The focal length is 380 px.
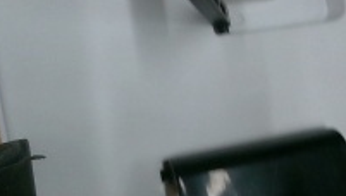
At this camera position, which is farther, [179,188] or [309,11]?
[309,11]

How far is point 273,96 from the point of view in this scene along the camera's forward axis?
14.6cm

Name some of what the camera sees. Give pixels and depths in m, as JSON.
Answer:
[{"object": "lid", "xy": [109, 79], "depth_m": 0.141}]

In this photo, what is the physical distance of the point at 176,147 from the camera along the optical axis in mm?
139

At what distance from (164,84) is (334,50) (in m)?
0.07

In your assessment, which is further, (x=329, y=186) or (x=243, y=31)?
(x=243, y=31)

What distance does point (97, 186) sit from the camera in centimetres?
13.5

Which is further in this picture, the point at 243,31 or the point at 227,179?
the point at 243,31

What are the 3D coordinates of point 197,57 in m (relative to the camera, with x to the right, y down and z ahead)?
(0.009, -0.015, 0.146)

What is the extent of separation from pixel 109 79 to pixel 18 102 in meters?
0.03

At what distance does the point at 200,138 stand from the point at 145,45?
0.134 feet

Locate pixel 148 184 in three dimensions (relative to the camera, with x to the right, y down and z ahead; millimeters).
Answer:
(-9, 32, 136)

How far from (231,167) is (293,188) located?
2.3 centimetres

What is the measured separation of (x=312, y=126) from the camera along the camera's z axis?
14.7 cm

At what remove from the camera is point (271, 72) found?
0.15m

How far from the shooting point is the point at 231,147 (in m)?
0.14

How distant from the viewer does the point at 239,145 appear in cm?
14.0

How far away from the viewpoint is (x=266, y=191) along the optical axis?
0.13 metres
